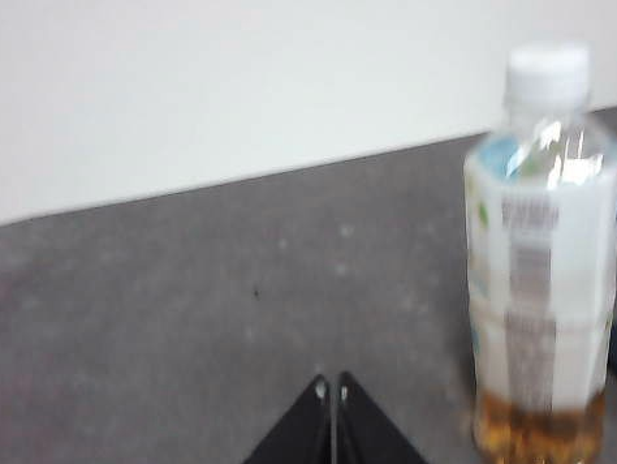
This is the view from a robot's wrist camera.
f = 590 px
Find the depth of the point at (542, 3).
(A) 46 cm
(B) 68 cm
(B)
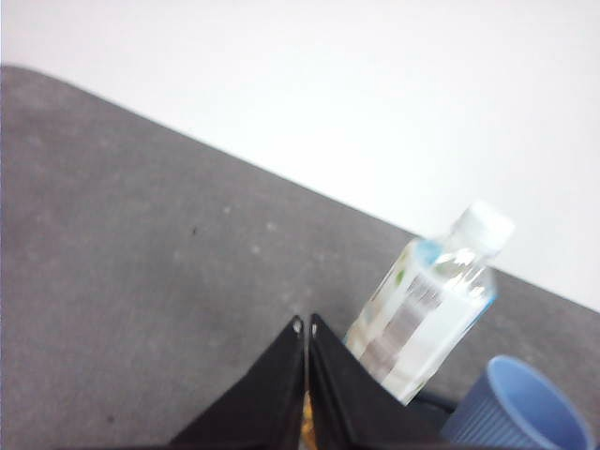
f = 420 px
Find the depth of the point at (129, 274).
(A) 23 cm
(B) 13 cm
(C) 39 cm
(C)
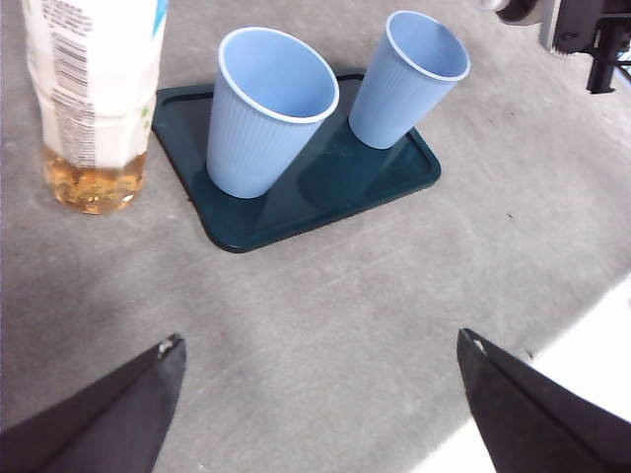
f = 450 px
Find the depth of the point at (215, 121).
(A) 48 cm
(B) 14 cm
(C) 32 cm
(D) 21 cm
(C)
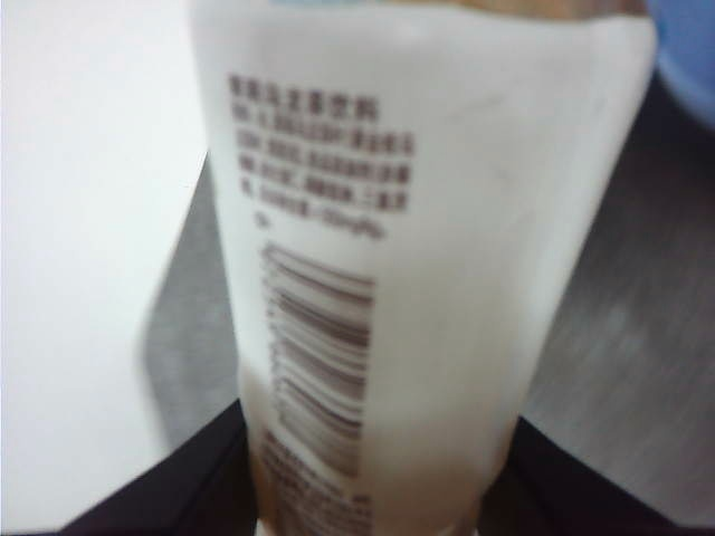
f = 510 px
Find the depth of the point at (590, 417).
(A) 58 cm
(B) 27 cm
(B)
